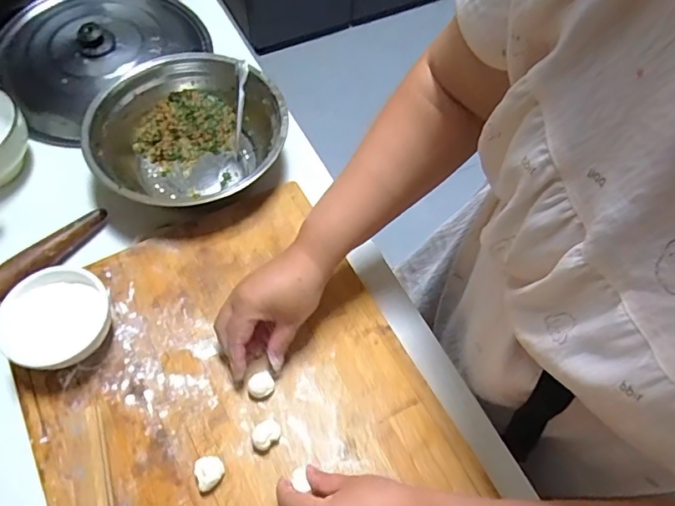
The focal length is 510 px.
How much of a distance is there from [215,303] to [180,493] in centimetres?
18.3

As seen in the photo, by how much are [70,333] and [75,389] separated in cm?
6.1

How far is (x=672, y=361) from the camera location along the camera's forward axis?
0.239 metres

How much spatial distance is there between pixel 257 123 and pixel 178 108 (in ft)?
0.344

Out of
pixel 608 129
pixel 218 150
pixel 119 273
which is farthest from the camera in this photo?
pixel 218 150

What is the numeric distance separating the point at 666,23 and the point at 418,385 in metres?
0.377

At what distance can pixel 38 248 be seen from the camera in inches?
21.78

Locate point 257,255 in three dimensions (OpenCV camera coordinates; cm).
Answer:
(-8.8, 0.3, 56.3)

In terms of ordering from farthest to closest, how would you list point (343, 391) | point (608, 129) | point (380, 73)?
1. point (380, 73)
2. point (343, 391)
3. point (608, 129)

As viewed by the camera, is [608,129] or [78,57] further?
[78,57]

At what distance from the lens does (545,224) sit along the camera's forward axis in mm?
289

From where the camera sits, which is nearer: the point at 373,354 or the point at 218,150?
the point at 373,354

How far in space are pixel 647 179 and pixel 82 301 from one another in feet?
1.579

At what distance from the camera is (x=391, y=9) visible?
6.503ft

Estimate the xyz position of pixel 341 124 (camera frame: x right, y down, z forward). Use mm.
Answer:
(15, -519, 2054)

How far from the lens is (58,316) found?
1.584ft

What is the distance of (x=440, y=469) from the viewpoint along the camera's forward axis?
46.5cm

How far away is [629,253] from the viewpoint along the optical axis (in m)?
0.258

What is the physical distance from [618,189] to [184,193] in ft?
1.667

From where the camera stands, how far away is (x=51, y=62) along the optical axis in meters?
0.692

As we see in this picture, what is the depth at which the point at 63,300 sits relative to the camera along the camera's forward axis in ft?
1.631

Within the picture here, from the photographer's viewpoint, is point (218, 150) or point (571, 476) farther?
point (218, 150)

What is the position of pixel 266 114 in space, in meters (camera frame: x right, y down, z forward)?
(-0.091, -0.177, 0.649)
